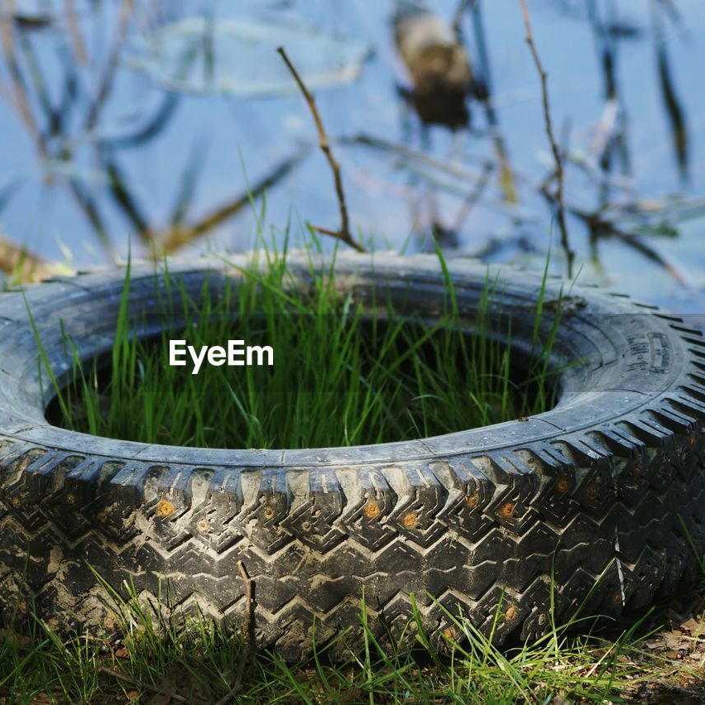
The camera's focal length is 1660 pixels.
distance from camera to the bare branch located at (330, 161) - 127 cm
